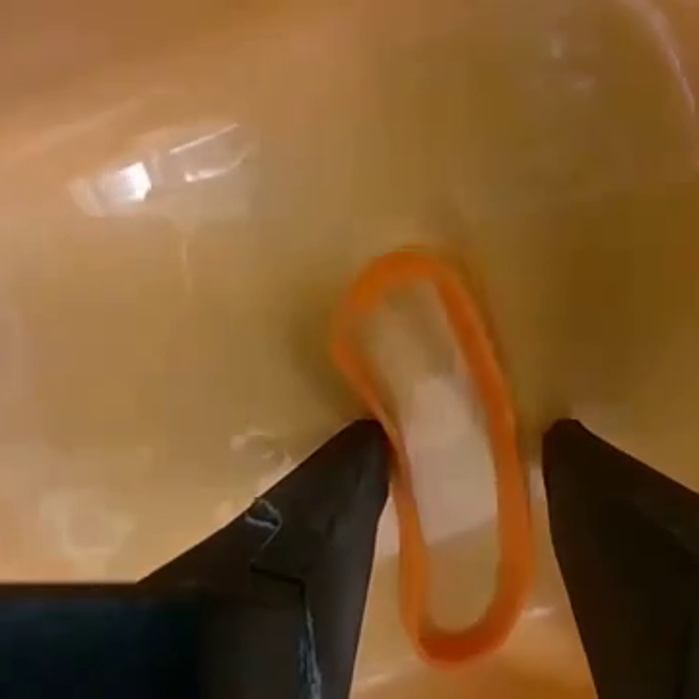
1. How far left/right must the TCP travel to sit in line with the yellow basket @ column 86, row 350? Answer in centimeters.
5.9 to the left
